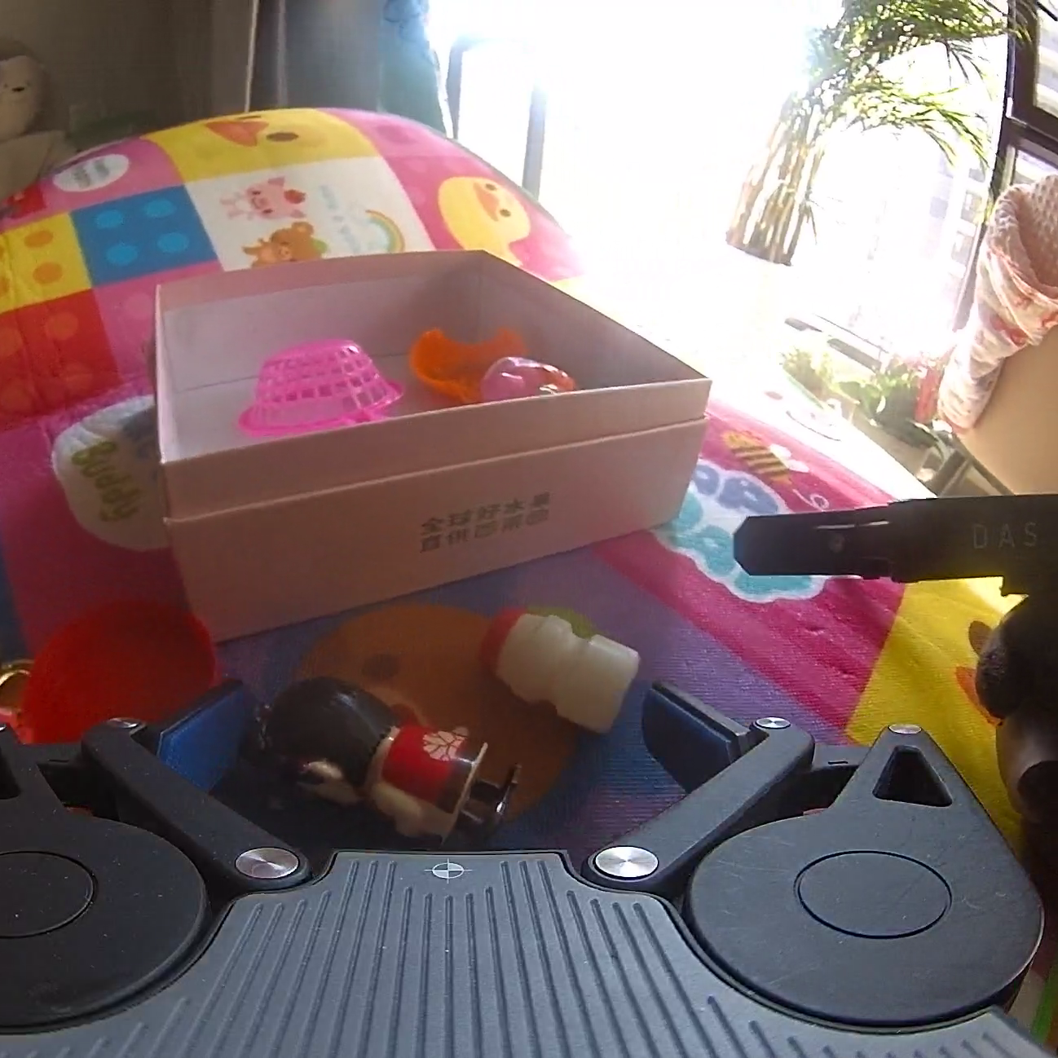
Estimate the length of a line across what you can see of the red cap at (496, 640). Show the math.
True size ~ 2.0 cm
Opposite edges: (484, 664), (514, 608)
Size in pixels = sqrt((514 - 484)**2 + (664 - 608)**2) = 64 px
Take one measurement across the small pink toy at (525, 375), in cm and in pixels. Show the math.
True size ~ 3.4 cm
Opposite edges: (480, 382), (561, 370)
Size in pixels = sqrt((561 - 480)**2 + (382 - 370)**2) = 82 px
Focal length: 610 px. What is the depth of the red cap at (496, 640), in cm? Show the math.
Depth = focal length * true size / size in pixels = 610 * 2.0 / 64 = 19.1 cm
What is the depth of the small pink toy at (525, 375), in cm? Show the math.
Depth = focal length * true size / size in pixels = 610 * 3.4 / 82 = 25.3 cm
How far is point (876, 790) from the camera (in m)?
0.068
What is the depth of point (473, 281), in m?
0.353
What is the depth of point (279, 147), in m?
0.470
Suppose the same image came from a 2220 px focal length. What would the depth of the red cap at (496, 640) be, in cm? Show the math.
Depth = focal length * true size / size in pixels = 2220 * 2.0 / 64 = 69.4 cm
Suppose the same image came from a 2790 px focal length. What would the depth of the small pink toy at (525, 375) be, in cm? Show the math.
Depth = focal length * true size / size in pixels = 2790 * 3.4 / 82 = 115.7 cm
